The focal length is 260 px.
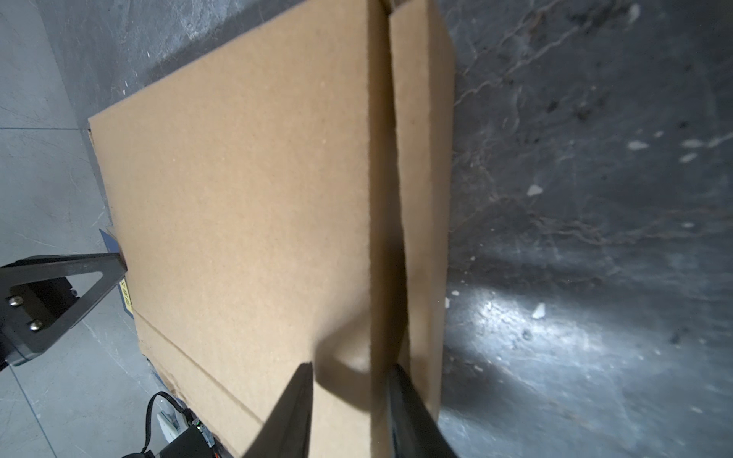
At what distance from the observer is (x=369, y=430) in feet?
0.290

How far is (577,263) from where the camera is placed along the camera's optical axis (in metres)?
0.091

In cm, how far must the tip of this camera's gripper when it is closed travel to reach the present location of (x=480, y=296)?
6.6

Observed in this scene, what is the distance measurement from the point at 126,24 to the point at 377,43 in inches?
12.16

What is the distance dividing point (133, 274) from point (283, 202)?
0.229 meters

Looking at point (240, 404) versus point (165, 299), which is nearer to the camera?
point (240, 404)

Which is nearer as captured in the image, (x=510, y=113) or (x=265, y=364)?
(x=510, y=113)

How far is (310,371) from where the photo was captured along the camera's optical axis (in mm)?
92

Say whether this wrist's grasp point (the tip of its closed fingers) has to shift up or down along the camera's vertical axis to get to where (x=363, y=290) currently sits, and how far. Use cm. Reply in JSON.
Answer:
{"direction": "up", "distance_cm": 3.3}

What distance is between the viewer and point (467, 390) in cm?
13.0

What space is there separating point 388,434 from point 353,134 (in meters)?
0.098

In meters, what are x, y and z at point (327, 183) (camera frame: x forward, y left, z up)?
(0.077, 0.007, 0.013)

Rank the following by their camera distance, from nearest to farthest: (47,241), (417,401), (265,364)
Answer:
(417,401), (265,364), (47,241)

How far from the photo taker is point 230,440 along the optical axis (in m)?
0.175

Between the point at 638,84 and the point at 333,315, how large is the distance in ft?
0.361

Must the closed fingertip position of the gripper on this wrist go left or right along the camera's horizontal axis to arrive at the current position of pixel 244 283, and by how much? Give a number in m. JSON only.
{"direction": "left", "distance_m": 0.046}

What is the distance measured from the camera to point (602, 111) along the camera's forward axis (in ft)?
0.255

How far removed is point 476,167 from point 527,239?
32mm

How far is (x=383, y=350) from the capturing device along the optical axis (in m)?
0.085

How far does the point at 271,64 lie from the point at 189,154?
6.6cm

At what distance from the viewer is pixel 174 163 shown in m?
0.130

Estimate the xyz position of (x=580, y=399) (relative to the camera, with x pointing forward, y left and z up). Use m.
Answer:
(0.101, -0.091, -0.063)

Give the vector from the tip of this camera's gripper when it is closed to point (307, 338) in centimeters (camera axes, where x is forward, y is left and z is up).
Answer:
(0.4, 1.5, 1.1)

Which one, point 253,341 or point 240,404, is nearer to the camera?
point 253,341

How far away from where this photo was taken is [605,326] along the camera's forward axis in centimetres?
9.1

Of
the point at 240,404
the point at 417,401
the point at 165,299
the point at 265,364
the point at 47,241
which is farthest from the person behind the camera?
the point at 47,241

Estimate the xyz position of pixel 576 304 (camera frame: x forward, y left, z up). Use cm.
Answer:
(9.4, -8.3, -2.6)
